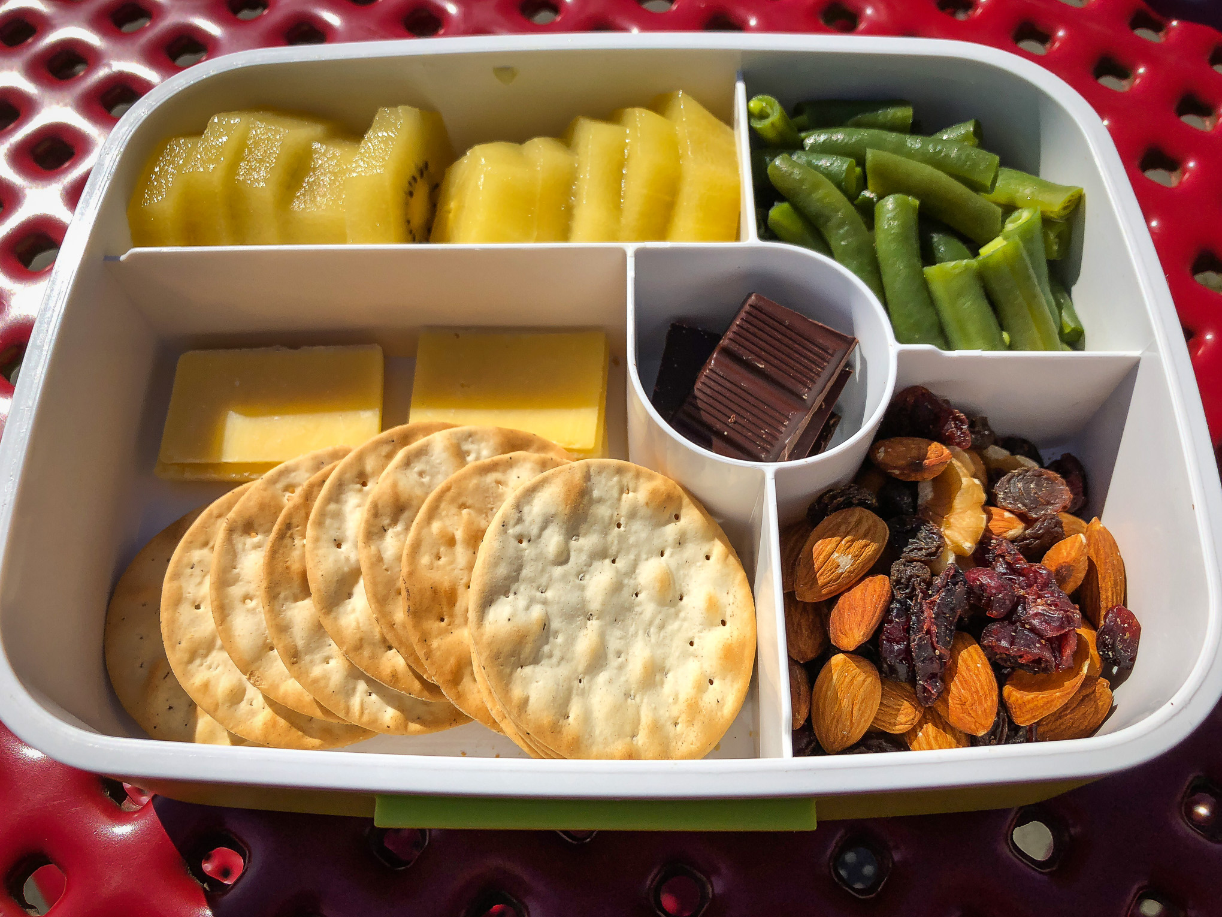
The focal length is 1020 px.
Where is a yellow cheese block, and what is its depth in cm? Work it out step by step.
Pixel: (268, 406)
Endpoints: (163, 433), (380, 379)
Size in pixels = √((380 - 163)² + (433 - 379)²) = 224 px
Actual size ≈ 5.6 cm
Distance = focal length · actual size / size in pixels = 1020 · 5.6 / 224 = 25.5 cm
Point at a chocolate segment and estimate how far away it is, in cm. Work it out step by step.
Pixel: (764, 384)
Endpoints: (708, 448), (820, 325)
Size in pixels = √((820 - 708)² + (448 - 325)²) = 166 px
Actual size ≈ 3.8 cm
Distance = focal length · actual size / size in pixels = 1020 · 3.8 / 166 = 23.3 cm
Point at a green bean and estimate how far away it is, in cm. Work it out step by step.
Pixel: (913, 149)
Endpoints: (803, 132), (996, 169)
Size in pixels = √((996 - 803)² + (169 - 132)²) = 197 px
Actual size ≈ 4.9 cm
Distance = focal length · actual size / size in pixels = 1020 · 4.9 / 197 = 25.4 cm
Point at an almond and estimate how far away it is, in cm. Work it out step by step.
Pixel: (1101, 573)
Endpoints: (1097, 626), (1103, 525)
Size in pixels = √((1103 - 1097)² + (626 - 525)²) = 101 px
Actual size ≈ 2.2 cm
Distance = focal length · actual size / size in pixels = 1020 · 2.2 / 101 = 22.2 cm
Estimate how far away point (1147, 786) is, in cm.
23.0
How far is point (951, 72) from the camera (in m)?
0.260
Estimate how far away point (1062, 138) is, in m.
0.256
